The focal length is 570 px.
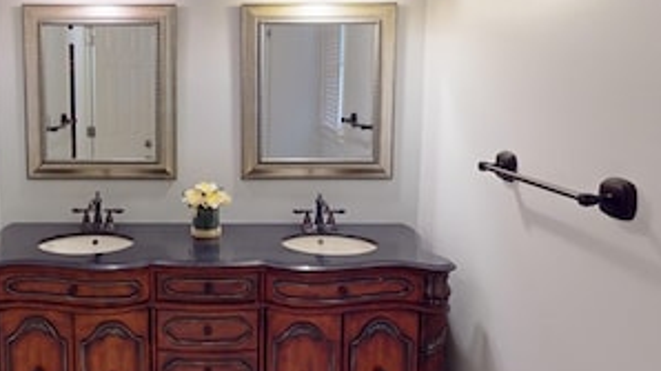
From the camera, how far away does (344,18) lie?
7.99 feet

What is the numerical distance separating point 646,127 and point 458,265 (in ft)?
3.59

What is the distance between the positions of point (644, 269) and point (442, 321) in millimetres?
906

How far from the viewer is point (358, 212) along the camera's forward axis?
2638mm

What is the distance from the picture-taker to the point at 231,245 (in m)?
2.24

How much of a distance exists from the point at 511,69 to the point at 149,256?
54.5 inches

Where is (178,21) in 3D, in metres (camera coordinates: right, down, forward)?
(-0.65, -0.70, 2.29)

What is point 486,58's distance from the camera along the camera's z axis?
6.86 ft

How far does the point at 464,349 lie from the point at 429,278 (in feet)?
1.21

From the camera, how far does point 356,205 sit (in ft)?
8.62

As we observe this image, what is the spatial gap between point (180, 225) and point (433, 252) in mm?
1065

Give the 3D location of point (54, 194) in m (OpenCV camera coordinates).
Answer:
(-1.23, 0.05, 2.34)

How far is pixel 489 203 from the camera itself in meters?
2.13

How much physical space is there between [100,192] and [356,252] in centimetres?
112

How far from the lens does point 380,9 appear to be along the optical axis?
2453 millimetres

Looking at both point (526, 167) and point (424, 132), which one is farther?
point (424, 132)

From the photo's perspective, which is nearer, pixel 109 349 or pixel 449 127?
pixel 109 349

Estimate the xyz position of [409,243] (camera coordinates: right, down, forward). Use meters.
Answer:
(0.28, 0.22, 2.44)

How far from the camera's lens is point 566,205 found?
1699 millimetres

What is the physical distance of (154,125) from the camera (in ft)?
7.74
